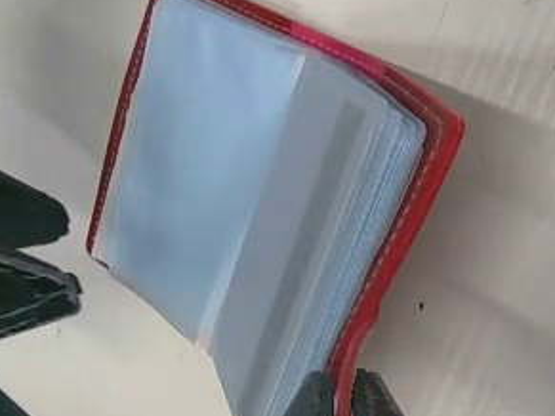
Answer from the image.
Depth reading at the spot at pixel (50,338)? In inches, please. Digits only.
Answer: 12
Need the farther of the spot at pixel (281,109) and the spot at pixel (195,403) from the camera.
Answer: spot at pixel (195,403)
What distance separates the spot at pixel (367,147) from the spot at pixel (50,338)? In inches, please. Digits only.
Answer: 7
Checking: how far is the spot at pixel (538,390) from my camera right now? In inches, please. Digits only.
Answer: 7
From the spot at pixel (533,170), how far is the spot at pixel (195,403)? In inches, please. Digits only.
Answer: 5
